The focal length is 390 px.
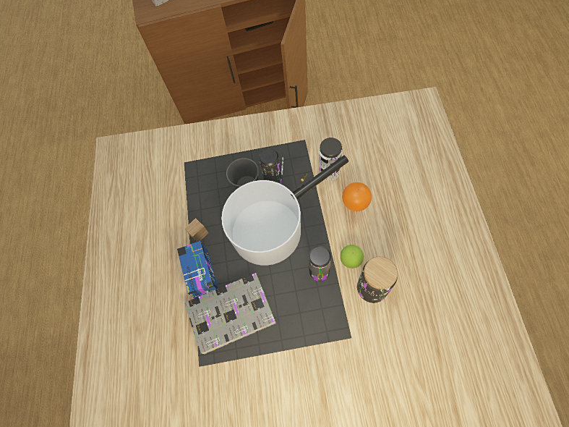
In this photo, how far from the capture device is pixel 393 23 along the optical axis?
2.541 metres

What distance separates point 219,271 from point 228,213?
159mm

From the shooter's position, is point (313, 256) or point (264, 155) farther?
point (264, 155)

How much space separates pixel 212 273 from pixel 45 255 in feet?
4.814

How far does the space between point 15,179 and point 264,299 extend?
201.1cm

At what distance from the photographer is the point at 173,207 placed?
1148 mm

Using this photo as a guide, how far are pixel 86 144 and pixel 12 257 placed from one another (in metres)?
0.738

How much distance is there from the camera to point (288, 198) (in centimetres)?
105.9

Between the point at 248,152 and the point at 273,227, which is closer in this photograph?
the point at 273,227

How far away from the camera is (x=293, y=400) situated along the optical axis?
2.996ft

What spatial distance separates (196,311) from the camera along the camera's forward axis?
98.4cm

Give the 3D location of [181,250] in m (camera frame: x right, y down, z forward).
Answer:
(-0.265, 0.096, 1.008)

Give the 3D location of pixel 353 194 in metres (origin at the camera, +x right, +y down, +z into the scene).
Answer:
(0.182, -0.051, 1.042)

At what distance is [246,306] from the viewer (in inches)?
38.60

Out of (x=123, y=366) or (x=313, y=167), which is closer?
(x=123, y=366)

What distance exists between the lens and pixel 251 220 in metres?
1.107

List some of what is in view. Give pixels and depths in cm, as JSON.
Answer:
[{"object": "book", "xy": [229, 313], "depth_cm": 97.6}, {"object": "pot", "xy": [268, 218], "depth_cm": 110.6}, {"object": "cup", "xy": [242, 172], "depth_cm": 115.3}, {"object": "can", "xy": [270, 166], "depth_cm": 103.3}]

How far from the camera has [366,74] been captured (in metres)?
2.382
